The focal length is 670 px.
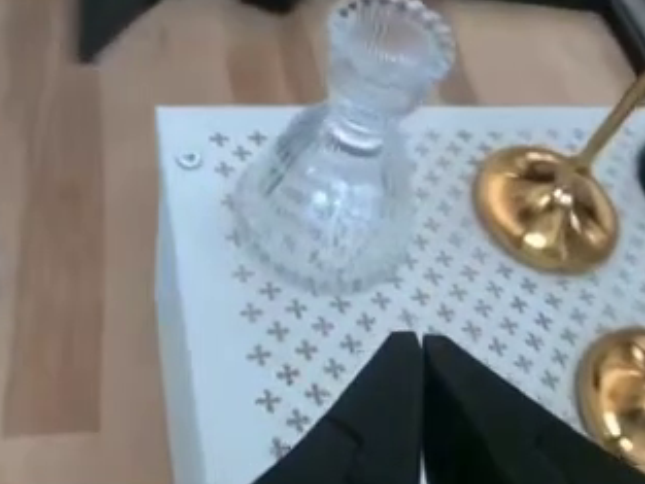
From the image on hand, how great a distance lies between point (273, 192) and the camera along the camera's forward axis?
0.241 m

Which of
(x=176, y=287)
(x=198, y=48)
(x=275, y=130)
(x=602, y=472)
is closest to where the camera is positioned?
(x=602, y=472)

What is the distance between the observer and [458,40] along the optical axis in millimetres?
605

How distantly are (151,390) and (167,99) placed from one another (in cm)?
22.1

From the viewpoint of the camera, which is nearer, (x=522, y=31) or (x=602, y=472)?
(x=602, y=472)

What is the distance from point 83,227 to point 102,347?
0.085 metres

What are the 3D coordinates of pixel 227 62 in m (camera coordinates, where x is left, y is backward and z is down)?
(0.073, -0.522, -0.139)

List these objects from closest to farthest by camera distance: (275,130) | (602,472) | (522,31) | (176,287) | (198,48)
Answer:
(602,472) < (176,287) < (275,130) < (198,48) < (522,31)

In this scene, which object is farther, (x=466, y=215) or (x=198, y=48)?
(x=198, y=48)

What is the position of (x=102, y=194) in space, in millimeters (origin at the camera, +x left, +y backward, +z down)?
(140, -433, -30)

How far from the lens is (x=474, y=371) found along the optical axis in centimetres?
8.4

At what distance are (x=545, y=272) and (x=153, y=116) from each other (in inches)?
12.35

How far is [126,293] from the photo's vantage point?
39.5cm

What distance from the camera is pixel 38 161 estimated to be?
1.431 ft

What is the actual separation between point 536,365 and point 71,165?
32.9 centimetres

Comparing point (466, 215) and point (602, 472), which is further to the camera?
point (466, 215)

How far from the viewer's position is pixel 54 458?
1.093ft

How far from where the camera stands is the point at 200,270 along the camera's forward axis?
8.93 inches

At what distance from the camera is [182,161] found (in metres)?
0.250

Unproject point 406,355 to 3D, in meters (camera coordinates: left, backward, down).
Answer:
(-0.012, -0.091, 0.016)

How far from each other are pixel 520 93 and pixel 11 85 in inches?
15.92

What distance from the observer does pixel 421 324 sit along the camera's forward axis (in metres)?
0.235

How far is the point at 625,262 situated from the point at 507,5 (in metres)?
0.454
